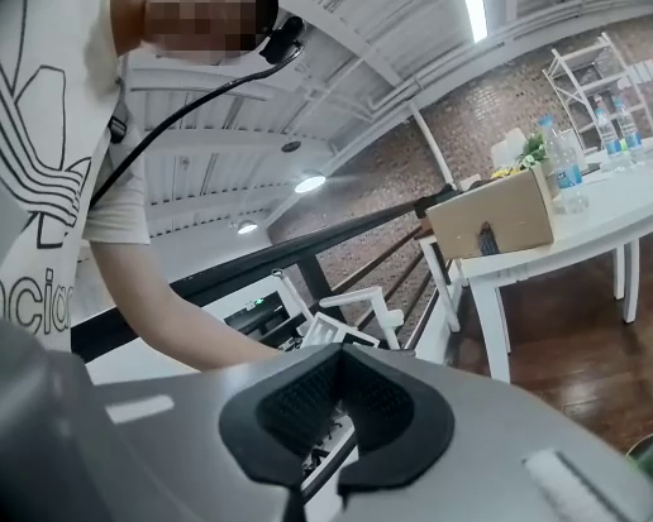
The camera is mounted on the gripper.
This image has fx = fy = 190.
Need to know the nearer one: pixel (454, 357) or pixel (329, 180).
pixel (454, 357)
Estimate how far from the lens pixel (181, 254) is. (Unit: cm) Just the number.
385
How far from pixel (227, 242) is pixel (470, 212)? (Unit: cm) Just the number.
509
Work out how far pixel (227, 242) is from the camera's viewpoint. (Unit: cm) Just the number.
457
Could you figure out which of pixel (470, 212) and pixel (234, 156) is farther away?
pixel (234, 156)
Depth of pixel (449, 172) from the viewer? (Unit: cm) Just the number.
219
